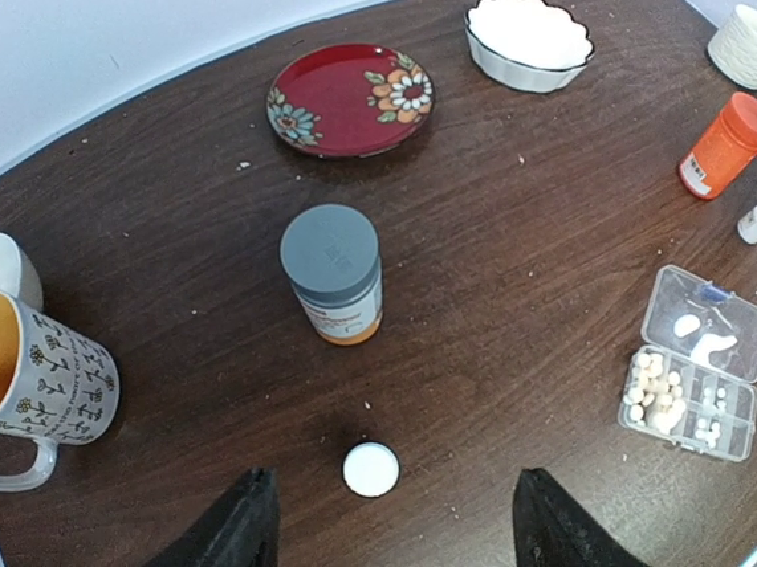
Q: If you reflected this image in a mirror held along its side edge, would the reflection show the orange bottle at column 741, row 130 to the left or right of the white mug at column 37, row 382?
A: left
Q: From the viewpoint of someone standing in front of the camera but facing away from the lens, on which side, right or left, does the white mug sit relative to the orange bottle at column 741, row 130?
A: left
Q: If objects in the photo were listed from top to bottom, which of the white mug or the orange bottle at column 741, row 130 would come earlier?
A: the orange bottle
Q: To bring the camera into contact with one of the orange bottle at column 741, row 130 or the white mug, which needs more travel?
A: the orange bottle
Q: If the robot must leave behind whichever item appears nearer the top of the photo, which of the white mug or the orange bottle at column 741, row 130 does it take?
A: the white mug
